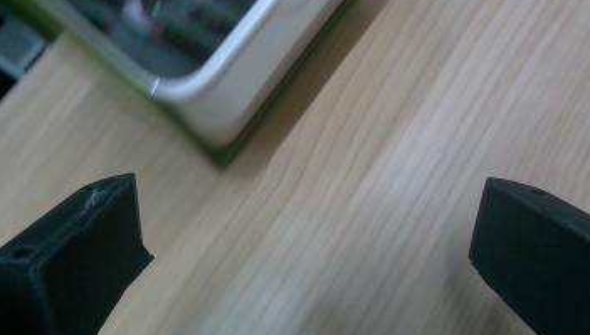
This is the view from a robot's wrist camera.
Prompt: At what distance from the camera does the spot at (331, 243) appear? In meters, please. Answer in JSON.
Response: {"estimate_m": 0.133}

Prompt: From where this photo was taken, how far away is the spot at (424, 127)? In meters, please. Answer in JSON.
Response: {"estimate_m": 0.142}

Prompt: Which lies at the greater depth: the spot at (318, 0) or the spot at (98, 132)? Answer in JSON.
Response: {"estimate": "spot at (98, 132)"}

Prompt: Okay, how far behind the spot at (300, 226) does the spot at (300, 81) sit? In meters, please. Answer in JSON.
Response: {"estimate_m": 0.042}

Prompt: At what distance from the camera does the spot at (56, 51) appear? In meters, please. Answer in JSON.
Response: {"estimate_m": 0.353}

